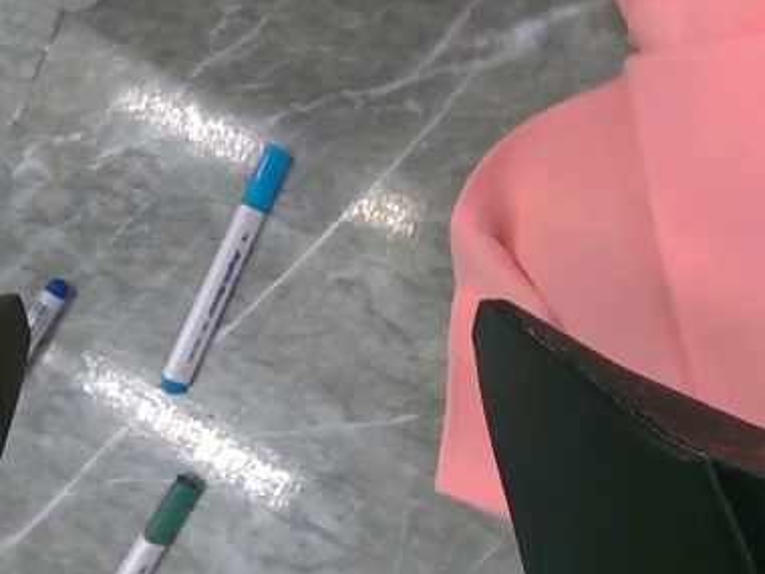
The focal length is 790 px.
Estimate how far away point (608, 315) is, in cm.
27.7
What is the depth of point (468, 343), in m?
0.313
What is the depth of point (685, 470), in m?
0.073
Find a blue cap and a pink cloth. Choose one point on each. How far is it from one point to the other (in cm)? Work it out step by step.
Blue cap: at (264, 186), depth ≈ 36.4 cm
Pink cloth: at (697, 216), depth ≈ 26.4 cm
Difference across the image ≈ 14.7 cm
Depth difference = 36.4 - 26.4 = 10.0 cm
Straight-line distance = √(difference across the image² + depth difference²) = √(14.7² + 10.0²) = 17.8 cm
